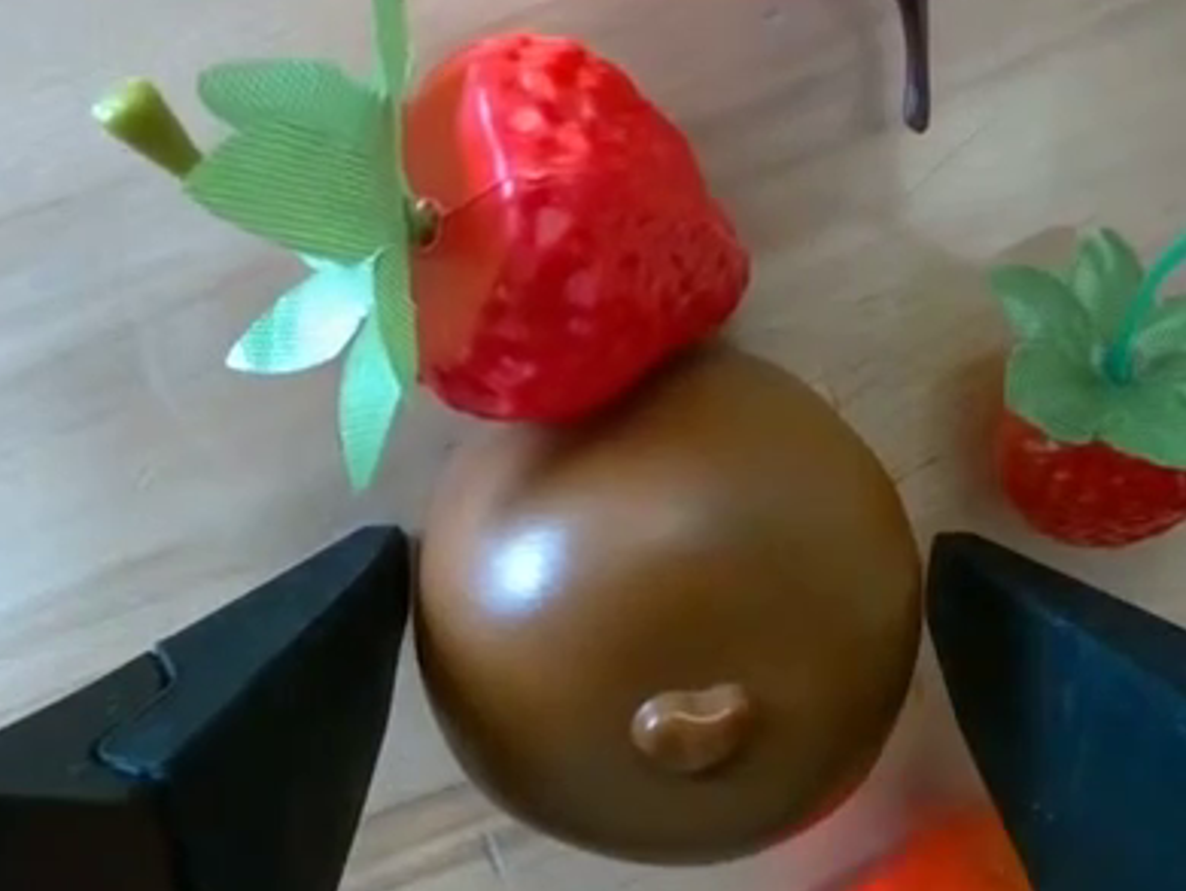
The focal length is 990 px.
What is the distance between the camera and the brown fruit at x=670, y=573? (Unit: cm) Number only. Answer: 8.2
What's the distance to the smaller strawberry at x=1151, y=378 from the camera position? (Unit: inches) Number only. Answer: 3.5
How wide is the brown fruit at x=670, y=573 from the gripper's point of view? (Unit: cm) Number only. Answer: 4.6
